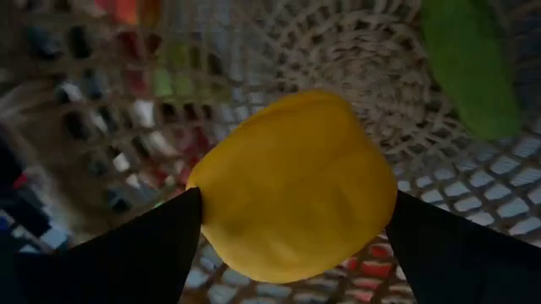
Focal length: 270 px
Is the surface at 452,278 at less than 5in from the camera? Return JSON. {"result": true}
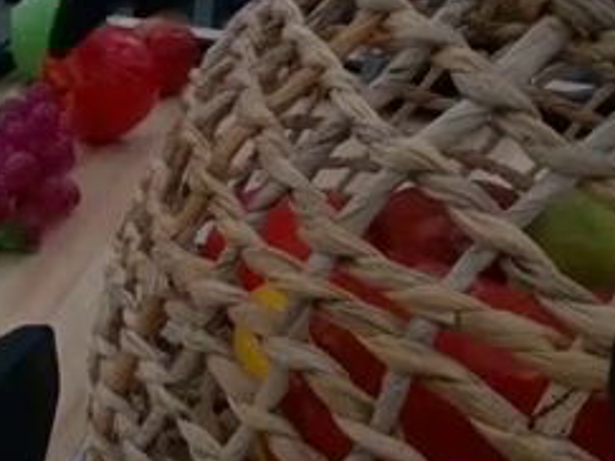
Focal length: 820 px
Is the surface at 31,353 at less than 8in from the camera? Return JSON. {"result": true}
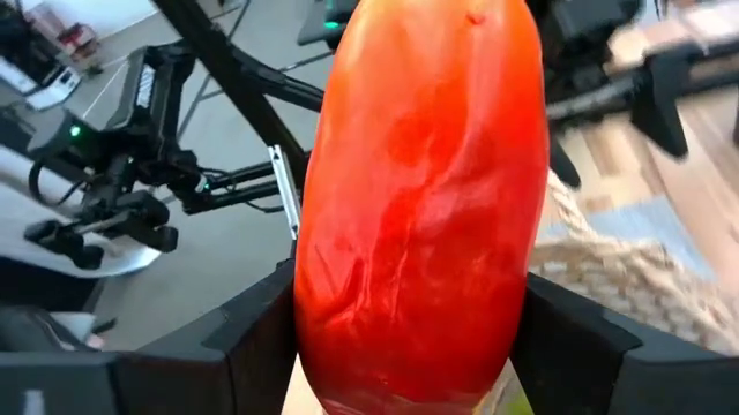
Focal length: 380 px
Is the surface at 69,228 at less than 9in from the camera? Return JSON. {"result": false}
